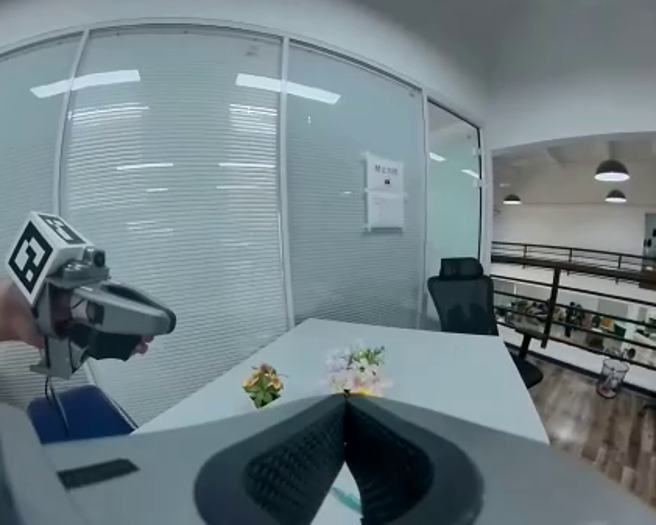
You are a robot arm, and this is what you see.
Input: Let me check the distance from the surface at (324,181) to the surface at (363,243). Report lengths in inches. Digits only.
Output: 17.5
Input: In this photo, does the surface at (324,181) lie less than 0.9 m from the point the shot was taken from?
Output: no
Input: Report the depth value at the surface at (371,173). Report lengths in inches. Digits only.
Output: 56.1
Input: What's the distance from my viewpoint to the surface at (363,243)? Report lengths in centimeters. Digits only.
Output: 146.2
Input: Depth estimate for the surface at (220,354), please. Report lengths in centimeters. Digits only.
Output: 110.9
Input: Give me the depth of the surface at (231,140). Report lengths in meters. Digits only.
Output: 1.053
